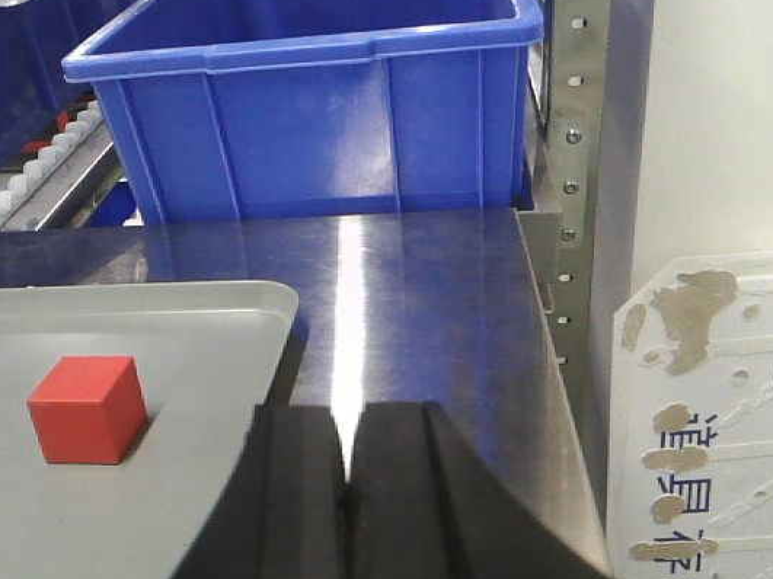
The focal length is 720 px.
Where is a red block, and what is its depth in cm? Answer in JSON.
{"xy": [86, 406], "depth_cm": 31.3}
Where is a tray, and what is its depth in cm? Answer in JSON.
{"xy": [2, 540], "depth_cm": 29.5}
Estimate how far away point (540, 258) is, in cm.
58.9
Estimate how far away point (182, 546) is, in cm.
28.4
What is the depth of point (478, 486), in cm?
8.9
